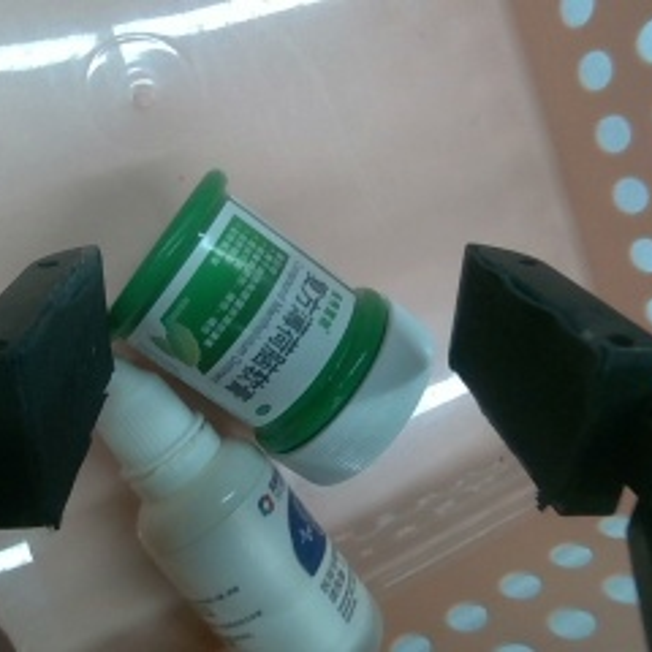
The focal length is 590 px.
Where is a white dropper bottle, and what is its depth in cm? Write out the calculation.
Pixel: (248, 522)
Endpoints: (158, 568), (283, 476)
Size in the image = √((283 - 158)² + (568 - 476)²) = 155 px
Real size ≈ 3.0 cm
Distance from the camera = focal length · real size / size in the image = 590 · 3.0 / 155 = 11.4 cm
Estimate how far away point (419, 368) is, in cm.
10.5
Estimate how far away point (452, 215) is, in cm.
15.0
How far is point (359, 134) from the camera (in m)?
0.144
